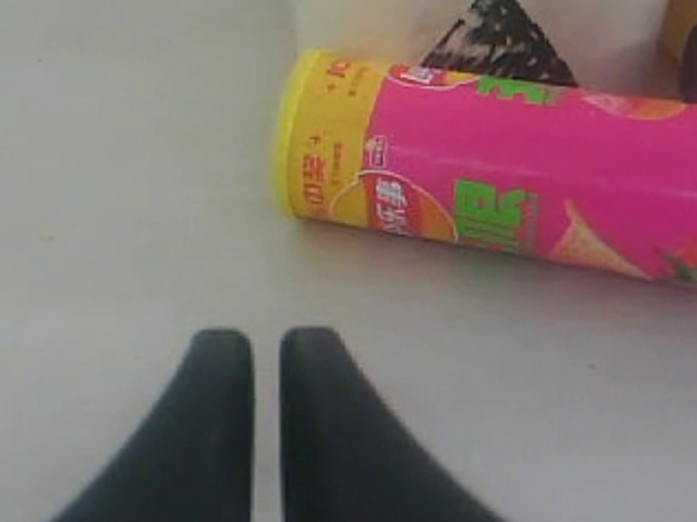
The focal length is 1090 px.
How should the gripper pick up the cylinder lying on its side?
Close the fingers gently across its round body so it neither rolls away nor gets crushed.
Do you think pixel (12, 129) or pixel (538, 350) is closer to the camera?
pixel (538, 350)
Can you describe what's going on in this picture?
A colorful cylindrical package with Chinese writing lies on its side on a pale surface. Behind it is a whitish object with a dark, speckled triangular patch, and something brown and black peeks in at the upper right corner. Two dark gripper fingers reach in from the bottom, with nothing visible between them.
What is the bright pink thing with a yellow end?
A snack canister, likely potato chips
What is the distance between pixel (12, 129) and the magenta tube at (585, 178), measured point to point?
about 28.7 centimetres
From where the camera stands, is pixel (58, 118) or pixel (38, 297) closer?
pixel (38, 297)
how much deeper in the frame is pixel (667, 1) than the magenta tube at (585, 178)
about 10.0 centimetres
